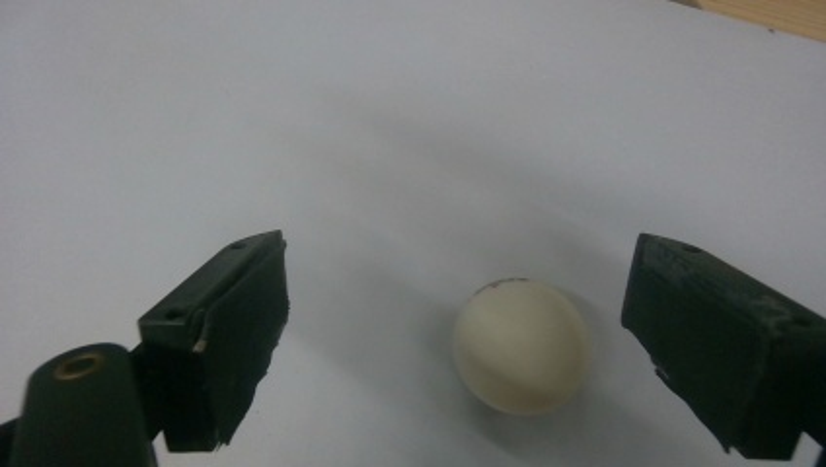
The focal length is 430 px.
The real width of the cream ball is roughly 38 mm.
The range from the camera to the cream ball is 114 mm.
